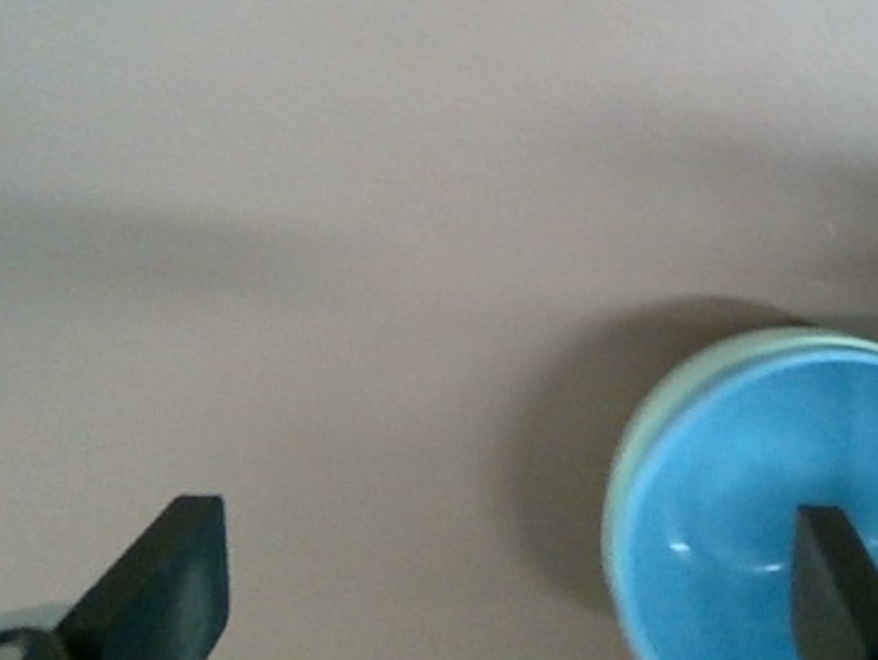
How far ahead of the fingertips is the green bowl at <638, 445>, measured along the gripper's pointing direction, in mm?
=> Still 152 mm.
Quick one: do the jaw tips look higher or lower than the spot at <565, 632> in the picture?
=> In the picture, the jaw tips appear higher than the spot at <565, 632>.
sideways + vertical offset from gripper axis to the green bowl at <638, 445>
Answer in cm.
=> The gripper should go 3.2 cm right and 3.5 cm down.
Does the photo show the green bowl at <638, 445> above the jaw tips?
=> Yes.
